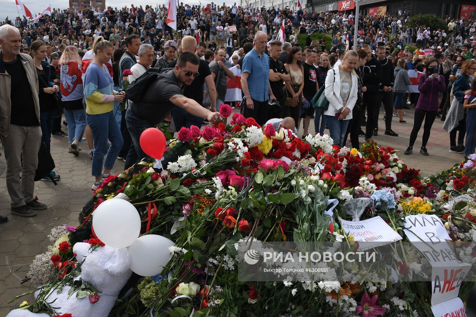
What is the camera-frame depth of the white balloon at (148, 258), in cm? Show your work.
Opposite edges: (130, 255), (171, 255)
Actual span parallel to the image plane ≈ 25.1 cm
Span in pixels = 171 - 130 = 41 px
Focal length ≈ 370 px
Depth = focal length × actual span / span in pixels = 370 × 25.1 / 41 = 226.5 cm
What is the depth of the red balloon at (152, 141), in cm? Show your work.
Opposite edges: (155, 127), (155, 159)
Actual span parallel to the image plane ≈ 22.9 cm
Span in pixels = 159 - 127 = 32 px
Depth = focal length × actual span / span in pixels = 370 × 22.9 / 32 = 264.8 cm
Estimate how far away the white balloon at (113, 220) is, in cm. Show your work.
Opposite edges: (116, 198), (116, 247)
Actual span parallel to the image plane ≈ 29.7 cm
Span in pixels = 247 - 198 = 49 px
Depth = focal length × actual span / span in pixels = 370 × 29.7 / 49 = 224.3 cm
